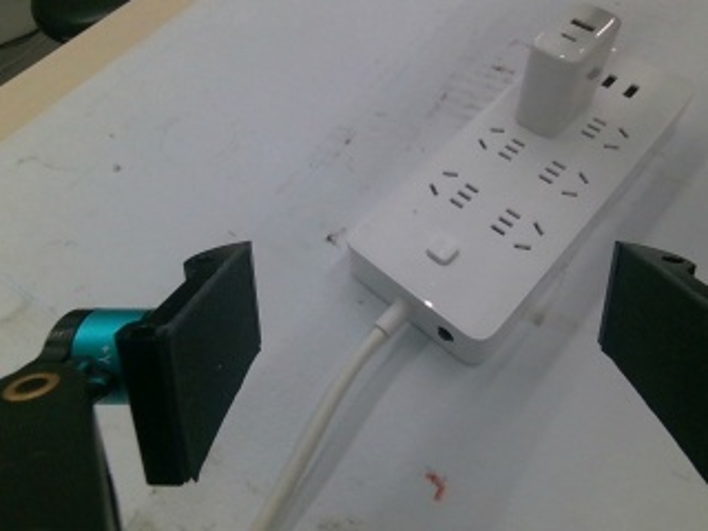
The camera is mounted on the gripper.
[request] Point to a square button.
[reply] (443, 253)
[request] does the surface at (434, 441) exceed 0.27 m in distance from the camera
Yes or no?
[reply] No
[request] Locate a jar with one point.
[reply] Can't see any jar
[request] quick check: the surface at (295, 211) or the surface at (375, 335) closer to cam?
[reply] The surface at (375, 335)
